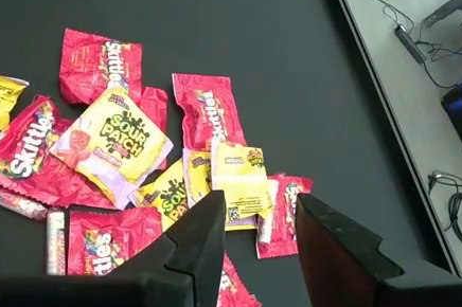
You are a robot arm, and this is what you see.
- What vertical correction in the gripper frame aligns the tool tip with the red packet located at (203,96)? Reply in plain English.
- The up/down offset of the red packet located at (203,96) from the tool axis, in gripper coordinates, is 0.024 meters down.
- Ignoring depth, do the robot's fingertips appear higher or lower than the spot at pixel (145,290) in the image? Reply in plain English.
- The robot's fingertips are higher in the image.
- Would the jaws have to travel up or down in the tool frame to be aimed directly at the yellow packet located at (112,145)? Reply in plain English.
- For pointing at the yellow packet located at (112,145), the required vertical shift in the gripper's own frame is down.
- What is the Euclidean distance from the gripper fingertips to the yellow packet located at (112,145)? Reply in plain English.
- It measures 0.207 meters.
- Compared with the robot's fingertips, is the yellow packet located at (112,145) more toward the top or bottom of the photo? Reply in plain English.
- The yellow packet located at (112,145) is nearer the top of the photo than the robot's fingertips.
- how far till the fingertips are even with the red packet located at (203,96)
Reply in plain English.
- The red packet located at (203,96) is 0.259 meters ahead.
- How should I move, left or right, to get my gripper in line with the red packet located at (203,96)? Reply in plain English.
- Left, as far as I can tell.
